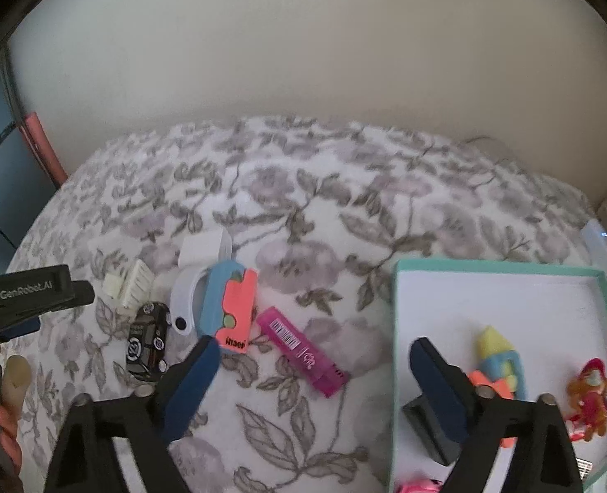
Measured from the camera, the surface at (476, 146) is 13.5 in away.
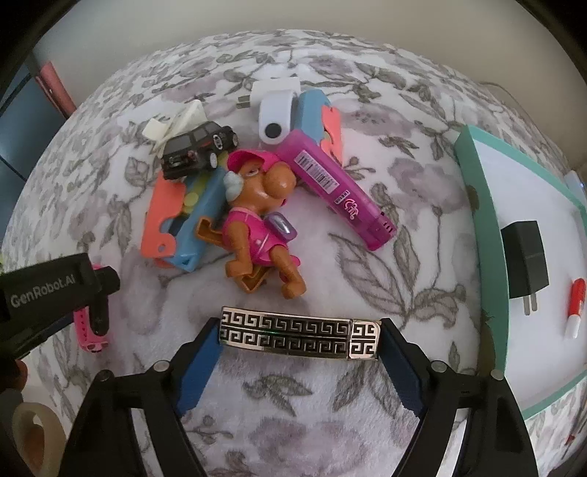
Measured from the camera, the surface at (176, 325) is 4.7 in away.
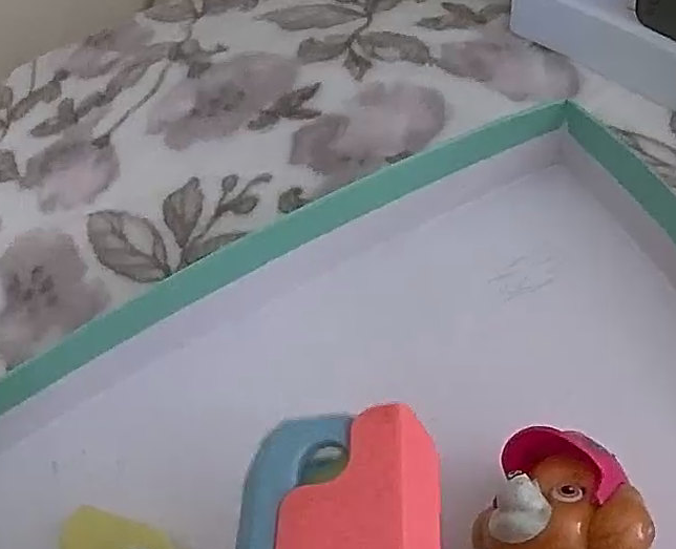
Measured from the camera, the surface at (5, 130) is 13.2 in away.
